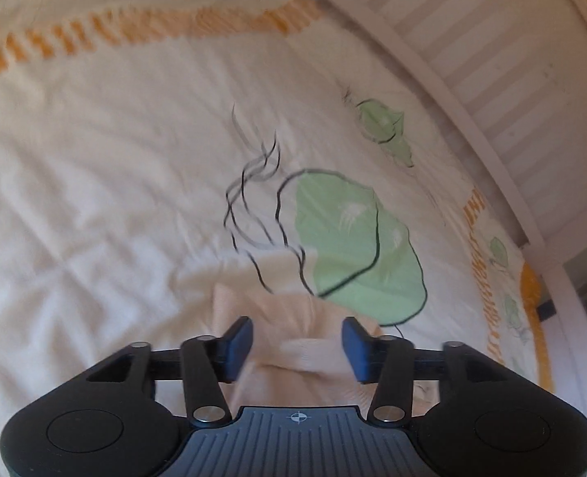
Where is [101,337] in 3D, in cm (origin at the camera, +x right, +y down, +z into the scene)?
(-9.8, 4.9, 12.6)

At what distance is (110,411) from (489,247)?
3.861 feet

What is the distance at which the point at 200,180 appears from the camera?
240mm

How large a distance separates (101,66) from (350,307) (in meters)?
0.348

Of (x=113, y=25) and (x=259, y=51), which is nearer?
(x=113, y=25)

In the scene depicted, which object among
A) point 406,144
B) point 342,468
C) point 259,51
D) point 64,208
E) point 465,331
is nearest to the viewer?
point 342,468

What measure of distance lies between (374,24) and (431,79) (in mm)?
265

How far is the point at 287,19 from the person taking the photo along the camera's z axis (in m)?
0.673

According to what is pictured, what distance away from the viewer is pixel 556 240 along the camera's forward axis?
1011mm

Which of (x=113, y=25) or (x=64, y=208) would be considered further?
(x=113, y=25)

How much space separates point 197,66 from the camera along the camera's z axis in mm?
334

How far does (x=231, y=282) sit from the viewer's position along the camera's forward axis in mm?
201

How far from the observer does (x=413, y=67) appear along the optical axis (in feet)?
2.736

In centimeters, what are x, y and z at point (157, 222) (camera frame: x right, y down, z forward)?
(-9.0, -1.1, 18.7)

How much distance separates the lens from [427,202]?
645 millimetres

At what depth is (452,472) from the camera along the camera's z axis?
0.122 ft

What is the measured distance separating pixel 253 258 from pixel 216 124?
0.162 meters

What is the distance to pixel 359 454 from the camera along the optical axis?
4.7 cm

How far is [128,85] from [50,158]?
0.129m

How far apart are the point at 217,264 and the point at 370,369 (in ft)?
0.437

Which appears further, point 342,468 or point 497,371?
point 497,371

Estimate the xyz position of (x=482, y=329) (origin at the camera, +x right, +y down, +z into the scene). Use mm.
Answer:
(371, 174, 494)

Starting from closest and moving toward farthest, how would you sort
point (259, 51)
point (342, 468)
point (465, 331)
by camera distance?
1. point (342, 468)
2. point (465, 331)
3. point (259, 51)
